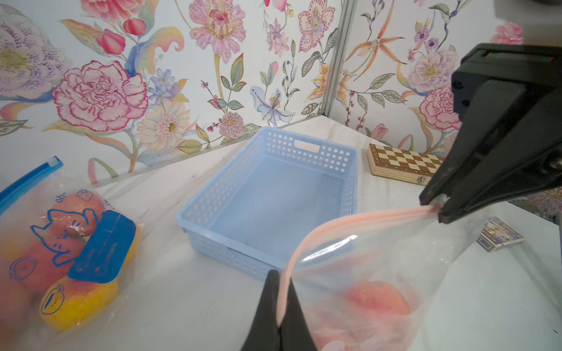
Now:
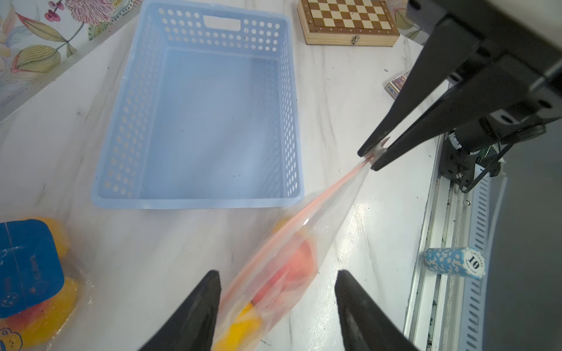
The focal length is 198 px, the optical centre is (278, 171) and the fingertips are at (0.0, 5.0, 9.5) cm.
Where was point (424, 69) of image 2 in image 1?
[470, 118]
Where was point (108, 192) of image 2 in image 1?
[188, 217]
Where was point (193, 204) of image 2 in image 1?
[244, 248]
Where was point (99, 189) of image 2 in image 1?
[184, 212]
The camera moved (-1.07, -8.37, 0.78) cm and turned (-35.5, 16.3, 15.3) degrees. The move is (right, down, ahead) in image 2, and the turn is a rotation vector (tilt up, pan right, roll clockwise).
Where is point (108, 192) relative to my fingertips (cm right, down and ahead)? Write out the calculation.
Same point in image 1: (188, 217)
Lens distortion: small
Without the rotation = (188, 217) rotated by (35.5, -16.3, -15.3) degrees = (107, 124)
Parallax in y = 124 − 192 = -68 px
Pixels from centre = 124 − 171 = -47 px
Depth = (focal length × move down − pixels from centre × move ahead) ÷ parallax = (198 × (-8.37) − (-47) × 0.78) ÷ (-68) = (-1657.26 − (-36.66)) ÷ (-68) = -1620.6 ÷ (-68) = 23.8 cm
Right of the camera ≈ -20.6 cm
Down from the camera ≈ 2.4 cm
From the fingertips = (right, down, depth) − fingertips = (-20.6, 2.4, 23.8) − (0.0, 5.0, 9.5) = (-20.6, -2.6, 14.3) cm
Between the fingers? no
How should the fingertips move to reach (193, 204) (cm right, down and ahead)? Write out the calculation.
Same point in image 1: (244, 248)
Lens distortion: small
Without the rotation = (244, 248) rotated by (35.5, -16.3, -15.3) degrees = (190, 137)
Parallax in y = 137 − 204 = -67 px
Pixels from centre = 137 − 171 = -34 px
Depth = (focal length × move down − pixels from centre × move ahead) ÷ parallax = (198 × (-8.37) − (-34) × 0.78) ÷ (-67) = (-1657.26 − (-26.52)) ÷ (-67) = -1630.74 ÷ (-67) = 24.3 cm
Right of the camera ≈ -10.4 cm
Down from the camera ≈ 3.9 cm
From the fingertips = (right, down, depth) − fingertips = (-10.4, 3.9, 24.3) − (0.0, 5.0, 9.5) = (-10.4, -1.1, 14.8) cm
Between the fingers? no
